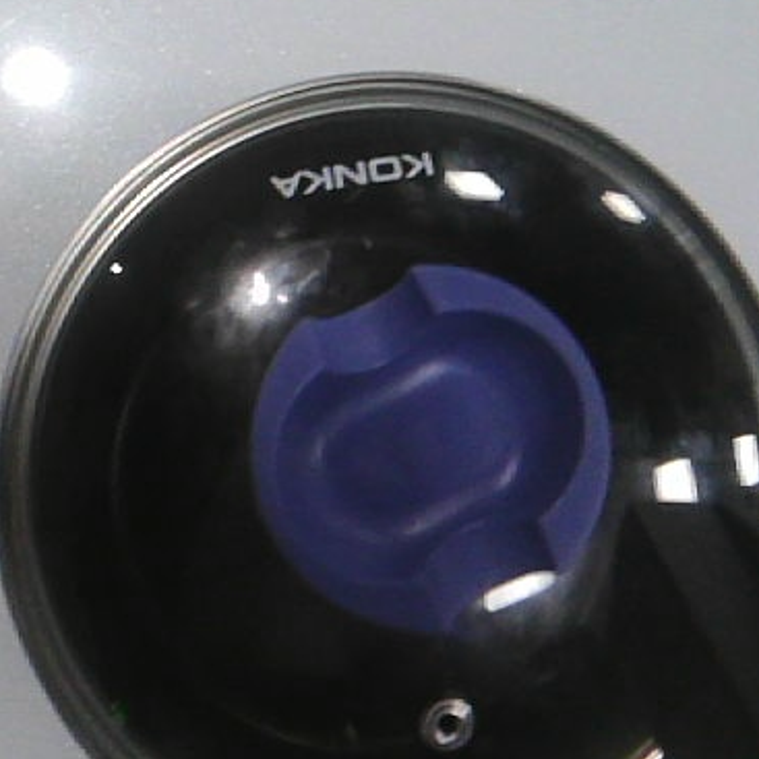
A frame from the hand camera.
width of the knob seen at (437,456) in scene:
6 centimeters.
